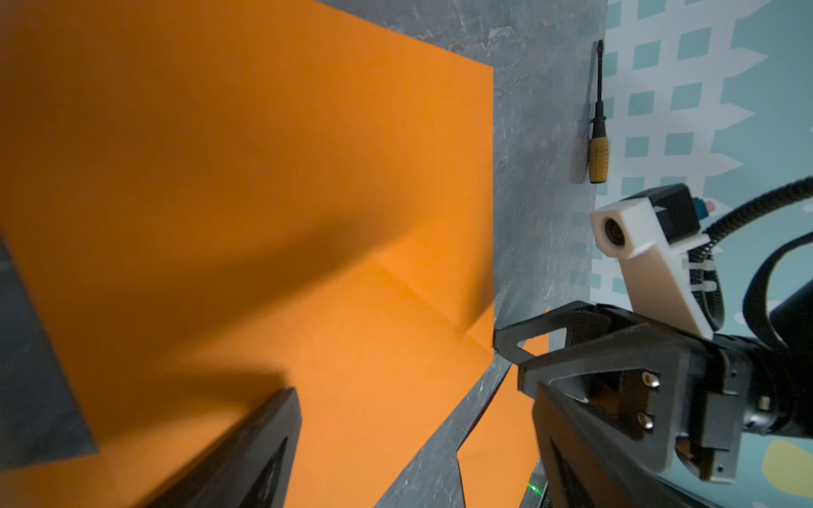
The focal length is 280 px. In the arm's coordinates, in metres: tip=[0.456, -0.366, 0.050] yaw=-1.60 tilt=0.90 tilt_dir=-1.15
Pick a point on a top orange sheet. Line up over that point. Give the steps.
Top orange sheet: at (247, 152)
Where the gripper would land: (350, 371)
Gap right in the picture ≈ -0.035 m
Gap up in the picture ≈ 0.077 m
Picture right, in the arm's axes = (cos(yaw), sin(yaw)) = (cos(-1.60), sin(-1.60)) = (-0.029, -1.000)
Picture up, in the arm's axes = (-sin(yaw), cos(yaw)) = (1.000, -0.029)
Move = gap right * picture right + gap up * picture up = -0.035 * (-0.029, -1.000) + 0.077 * (1.000, -0.029) = (0.078, 0.033) m
New position = tip + move = (0.456, -0.366) + (0.078, 0.033) = (0.534, -0.333) m
Length of the move = sqrt(0.078^2 + 0.033^2) = 0.085 m
Lined up before moving (within 0.02 m)? 0.085 >= 0.02, so no
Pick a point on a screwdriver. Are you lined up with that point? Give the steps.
Screwdriver: at (599, 143)
Where the gripper would land: (350, 371)
Gap right in the picture ≈ 0.381 m
Gap up in the picture ≈ 0.142 m
Picture right, in the arm's axes = (cos(yaw), sin(yaw)) = (cos(-1.60), sin(-1.60)) = (-0.029, -1.000)
Picture up, in the arm's axes = (-sin(yaw), cos(yaw)) = (1.000, -0.029)
Move = gap right * picture right + gap up * picture up = 0.381 * (-0.029, -1.000) + 0.142 * (1.000, -0.029) = (0.131, -0.385) m
New position = tip + move = (0.456, -0.366) + (0.131, -0.385) = (0.587, -0.751) m
Length of the move = sqrt(0.131^2 + (-0.385)^2) = 0.407 m
Lined up (within 0.02 m)? 0.407 >= 0.02, so no
